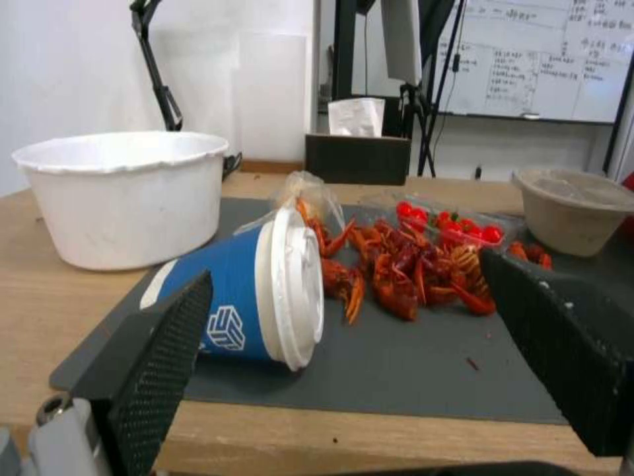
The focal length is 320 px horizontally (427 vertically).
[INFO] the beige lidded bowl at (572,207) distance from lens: 0.396 m.
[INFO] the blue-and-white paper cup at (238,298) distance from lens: 0.208 m.
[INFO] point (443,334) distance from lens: 0.282 m.
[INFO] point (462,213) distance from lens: 0.558 m.
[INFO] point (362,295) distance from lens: 0.306 m.
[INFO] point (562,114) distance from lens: 2.420 m.
